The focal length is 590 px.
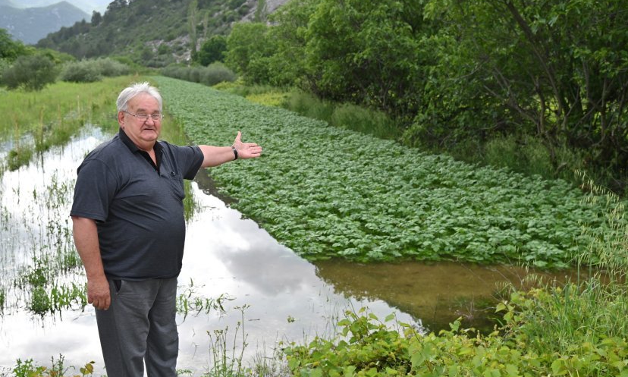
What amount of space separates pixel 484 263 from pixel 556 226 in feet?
4.48

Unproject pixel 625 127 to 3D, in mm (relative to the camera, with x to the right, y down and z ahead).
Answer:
(5497, -1085, 10488)

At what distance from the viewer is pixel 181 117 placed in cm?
2409

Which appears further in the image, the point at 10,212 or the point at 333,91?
the point at 333,91

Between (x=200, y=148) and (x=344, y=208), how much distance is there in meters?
5.54

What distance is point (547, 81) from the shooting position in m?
12.0

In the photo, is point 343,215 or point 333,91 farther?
point 333,91

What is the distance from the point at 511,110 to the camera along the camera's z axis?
535 inches

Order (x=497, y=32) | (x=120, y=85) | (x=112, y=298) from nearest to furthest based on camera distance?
(x=112, y=298), (x=497, y=32), (x=120, y=85)

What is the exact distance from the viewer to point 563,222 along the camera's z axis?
8.15m

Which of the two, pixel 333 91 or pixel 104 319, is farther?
pixel 333 91

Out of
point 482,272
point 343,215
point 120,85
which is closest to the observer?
point 482,272

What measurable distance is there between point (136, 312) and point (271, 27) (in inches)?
1174

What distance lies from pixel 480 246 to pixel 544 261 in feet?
2.61

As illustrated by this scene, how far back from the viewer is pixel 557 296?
4.73m

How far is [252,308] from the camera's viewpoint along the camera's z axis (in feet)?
20.9

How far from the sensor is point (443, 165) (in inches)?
498

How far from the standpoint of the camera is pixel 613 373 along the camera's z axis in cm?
350

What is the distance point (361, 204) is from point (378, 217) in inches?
31.7

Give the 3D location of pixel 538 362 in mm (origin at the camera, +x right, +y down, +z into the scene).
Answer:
(1391, 1083, 3670)

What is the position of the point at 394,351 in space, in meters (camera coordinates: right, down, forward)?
(0.62, 1.25, 4.52)

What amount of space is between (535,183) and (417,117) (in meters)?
5.53

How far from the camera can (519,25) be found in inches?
434
